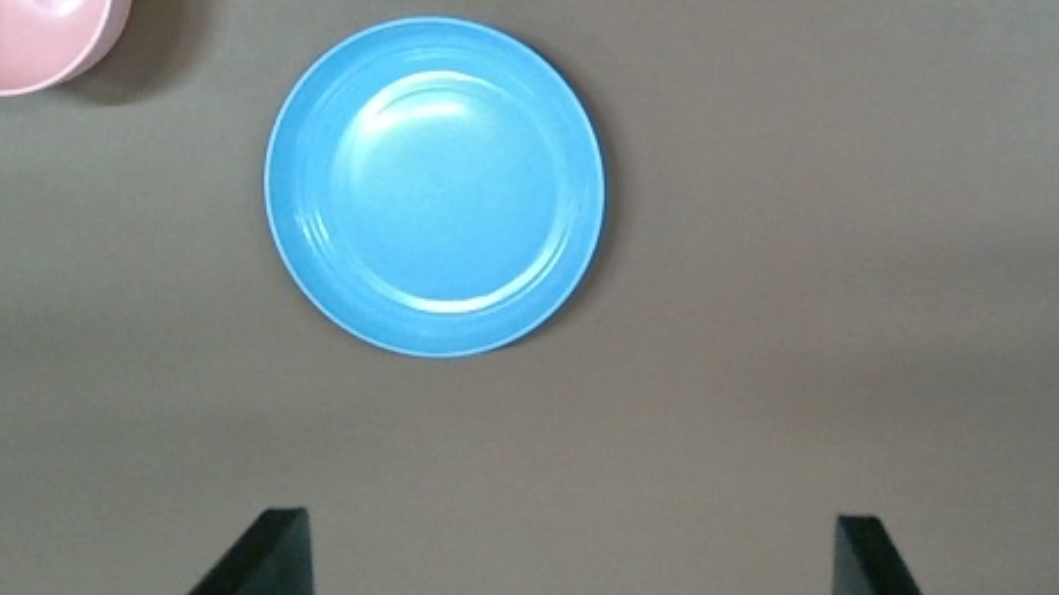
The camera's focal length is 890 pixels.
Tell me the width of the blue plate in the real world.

20.1 centimetres.

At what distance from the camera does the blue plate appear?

53.8 centimetres.

